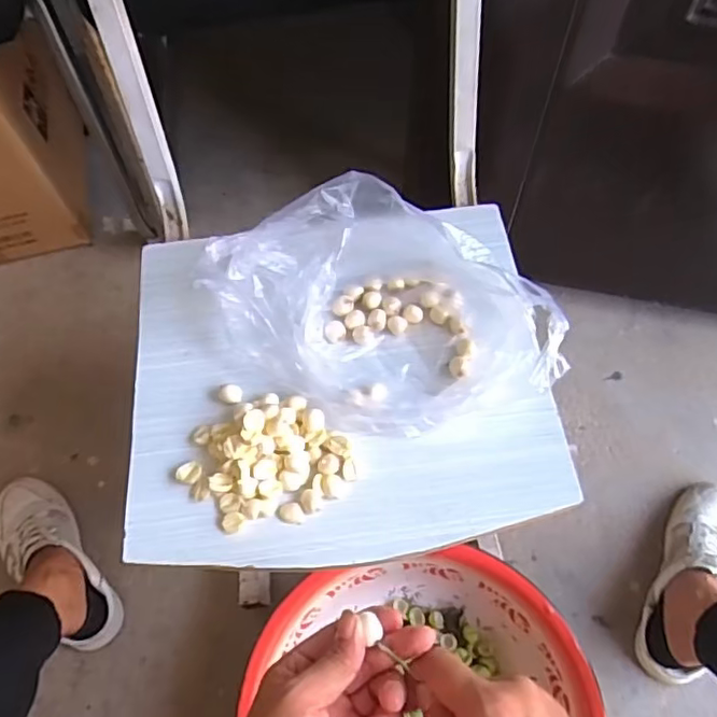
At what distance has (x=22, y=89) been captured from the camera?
87.5 cm

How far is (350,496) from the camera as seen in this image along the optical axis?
0.45 metres

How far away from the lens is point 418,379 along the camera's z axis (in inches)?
19.48

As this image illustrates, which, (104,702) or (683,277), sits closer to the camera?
(104,702)

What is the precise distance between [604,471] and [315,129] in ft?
2.25

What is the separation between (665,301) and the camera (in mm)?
900

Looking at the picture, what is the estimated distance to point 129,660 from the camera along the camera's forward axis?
0.74 meters

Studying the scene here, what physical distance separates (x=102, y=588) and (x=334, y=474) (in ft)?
1.44

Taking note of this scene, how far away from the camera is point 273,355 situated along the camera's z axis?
49.0 centimetres

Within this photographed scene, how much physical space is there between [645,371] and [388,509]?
0.57 meters

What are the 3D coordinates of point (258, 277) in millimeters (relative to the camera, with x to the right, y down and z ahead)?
(-80, -65, 494)

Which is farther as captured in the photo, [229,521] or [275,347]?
[275,347]

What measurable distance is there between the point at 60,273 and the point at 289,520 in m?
0.71

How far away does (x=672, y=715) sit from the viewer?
0.70 metres

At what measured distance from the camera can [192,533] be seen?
0.44 m

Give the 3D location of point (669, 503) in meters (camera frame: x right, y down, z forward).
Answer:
(0.388, 0.181, 0.773)

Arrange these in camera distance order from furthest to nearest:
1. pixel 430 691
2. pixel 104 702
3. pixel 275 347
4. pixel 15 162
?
pixel 15 162 > pixel 104 702 > pixel 275 347 > pixel 430 691

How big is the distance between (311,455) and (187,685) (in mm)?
442

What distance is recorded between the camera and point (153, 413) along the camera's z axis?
488 mm

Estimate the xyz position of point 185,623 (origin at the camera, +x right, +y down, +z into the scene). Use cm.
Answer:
(-21.1, 32.4, 75.6)

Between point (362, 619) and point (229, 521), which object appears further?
point (229, 521)

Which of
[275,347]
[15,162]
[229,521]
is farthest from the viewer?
[15,162]

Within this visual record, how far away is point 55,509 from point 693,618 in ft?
2.42
